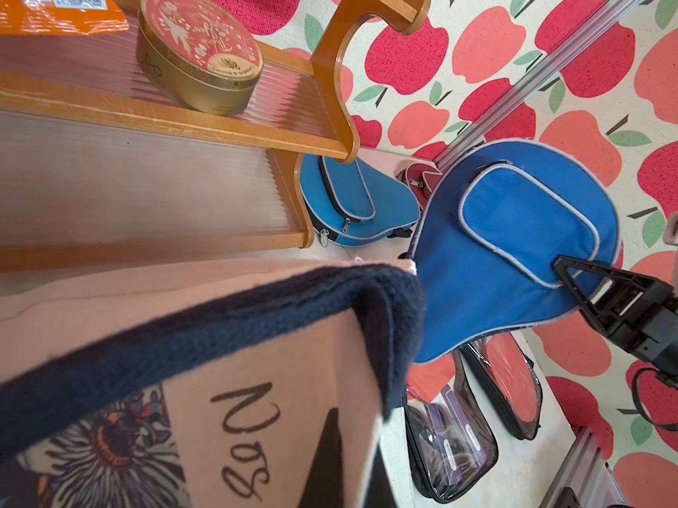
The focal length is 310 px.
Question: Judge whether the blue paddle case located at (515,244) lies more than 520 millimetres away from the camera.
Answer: no

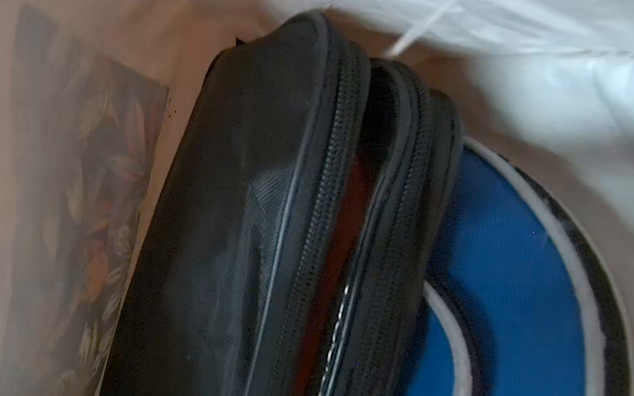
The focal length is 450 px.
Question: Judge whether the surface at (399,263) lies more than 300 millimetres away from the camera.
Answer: no

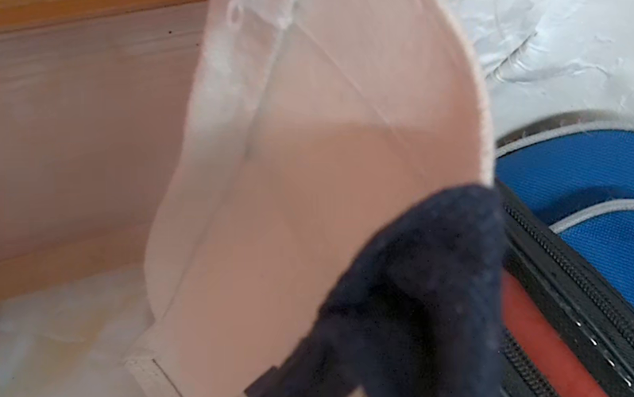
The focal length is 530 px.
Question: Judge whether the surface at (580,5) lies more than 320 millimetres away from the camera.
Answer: no

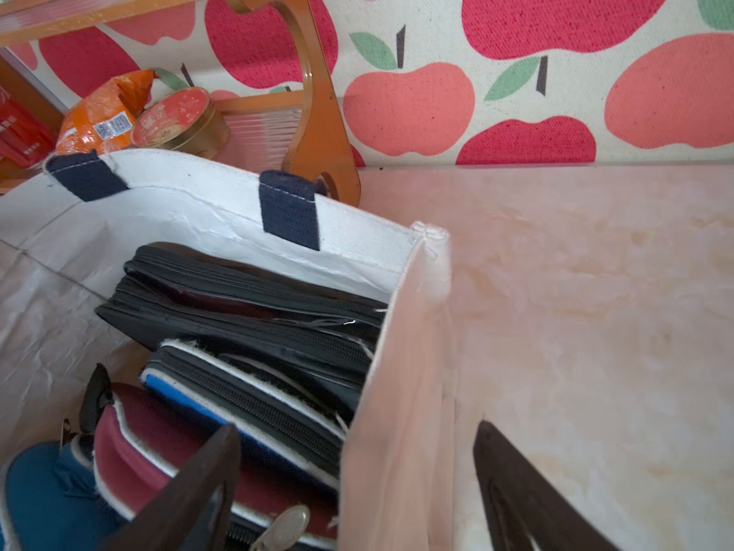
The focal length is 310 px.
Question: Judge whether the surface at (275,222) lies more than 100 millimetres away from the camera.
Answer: yes

